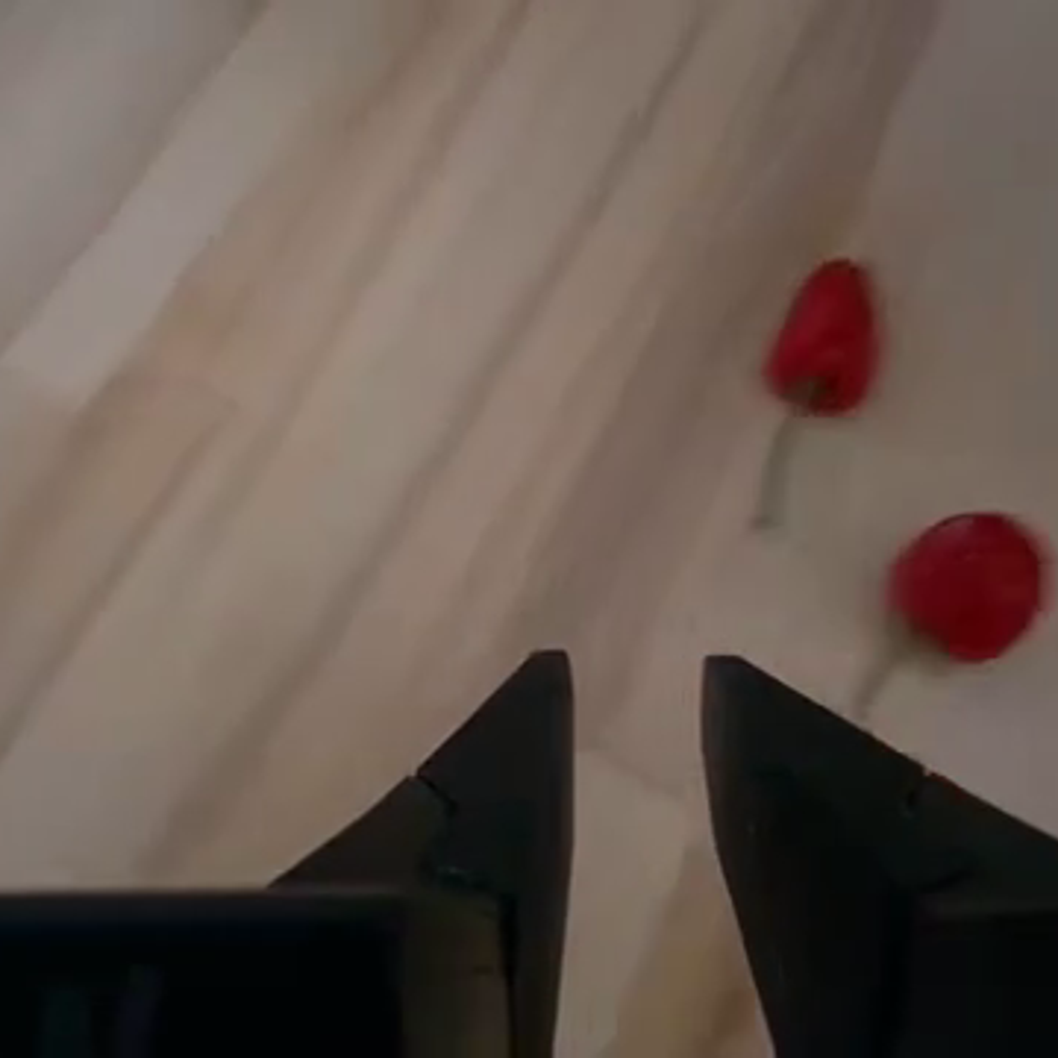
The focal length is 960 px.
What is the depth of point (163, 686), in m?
0.170
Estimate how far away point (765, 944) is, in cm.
8.4
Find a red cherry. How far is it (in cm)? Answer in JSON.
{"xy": [971, 583], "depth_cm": 16.2}
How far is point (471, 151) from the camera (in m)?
0.210
